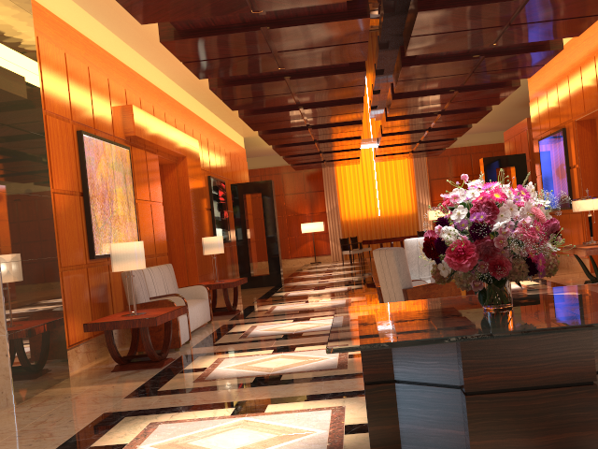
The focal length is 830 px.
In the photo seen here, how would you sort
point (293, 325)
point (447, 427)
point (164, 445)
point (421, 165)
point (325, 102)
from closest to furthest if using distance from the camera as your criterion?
point (447, 427)
point (164, 445)
point (293, 325)
point (325, 102)
point (421, 165)

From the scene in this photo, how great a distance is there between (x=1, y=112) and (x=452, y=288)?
14.4 feet

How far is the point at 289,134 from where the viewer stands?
17.5m

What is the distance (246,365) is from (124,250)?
167 centimetres

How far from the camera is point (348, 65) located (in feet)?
36.7

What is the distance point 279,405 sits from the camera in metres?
5.81

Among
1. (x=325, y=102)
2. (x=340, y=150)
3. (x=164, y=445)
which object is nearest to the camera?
(x=164, y=445)

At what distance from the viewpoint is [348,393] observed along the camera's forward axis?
236 inches

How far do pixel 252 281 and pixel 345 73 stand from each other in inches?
357

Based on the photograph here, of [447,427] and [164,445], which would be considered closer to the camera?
[447,427]

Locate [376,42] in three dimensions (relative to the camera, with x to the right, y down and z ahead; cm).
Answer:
(126, -297, 1360)

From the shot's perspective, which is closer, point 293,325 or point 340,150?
point 293,325

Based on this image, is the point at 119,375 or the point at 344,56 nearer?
the point at 119,375

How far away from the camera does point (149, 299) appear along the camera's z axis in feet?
32.1

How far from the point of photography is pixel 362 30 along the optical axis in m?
8.90

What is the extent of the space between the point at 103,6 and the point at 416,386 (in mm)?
7910

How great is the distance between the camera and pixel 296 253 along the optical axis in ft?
102

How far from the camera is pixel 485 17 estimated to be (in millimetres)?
8860

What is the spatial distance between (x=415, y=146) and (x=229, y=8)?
54.2 feet

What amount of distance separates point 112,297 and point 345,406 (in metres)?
5.14

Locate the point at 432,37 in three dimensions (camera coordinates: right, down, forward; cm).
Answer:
(154, -215, 960)

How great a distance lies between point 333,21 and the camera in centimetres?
842

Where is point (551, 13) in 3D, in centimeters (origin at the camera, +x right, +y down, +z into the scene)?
(274, -228, 899)
